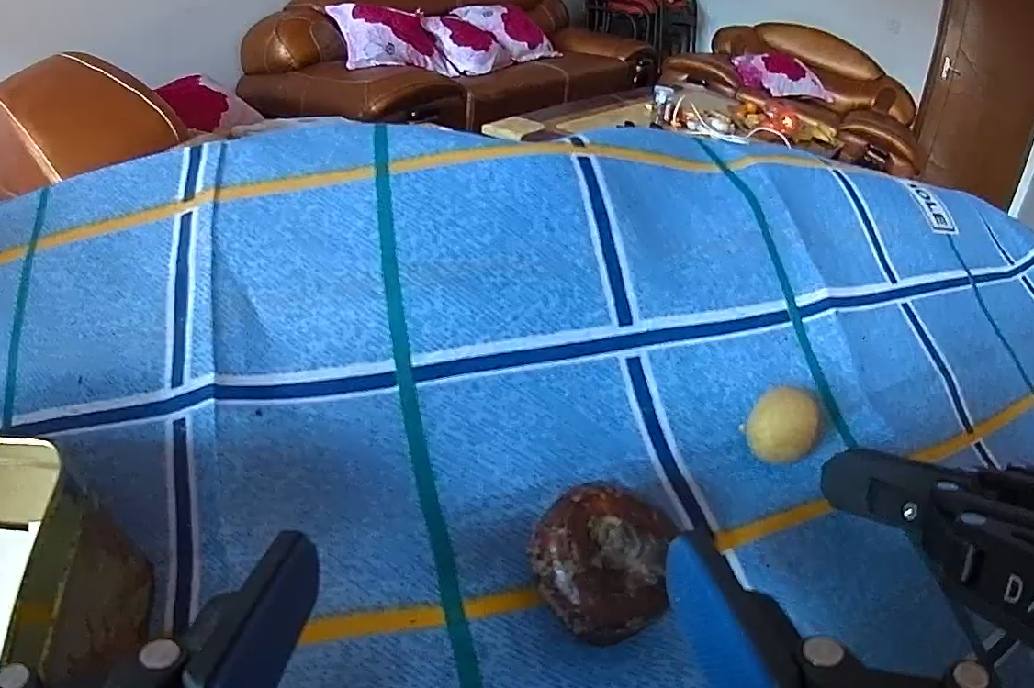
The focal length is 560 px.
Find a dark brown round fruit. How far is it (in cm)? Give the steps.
Position in the image: (597, 553)
Edges: (554, 612), (657, 509)
Apparent span = √((657 - 554)² + (612 - 509)²) = 146 px
Actual span ≈ 3.6 cm
Depth = focal length × actual span / apparent span = 560 × 3.6 / 146 = 13.8 cm
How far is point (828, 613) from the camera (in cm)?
13.5
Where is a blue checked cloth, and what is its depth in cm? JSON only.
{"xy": [367, 338], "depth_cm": 17.9}
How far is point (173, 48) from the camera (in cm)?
171.0
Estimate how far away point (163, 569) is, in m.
0.140
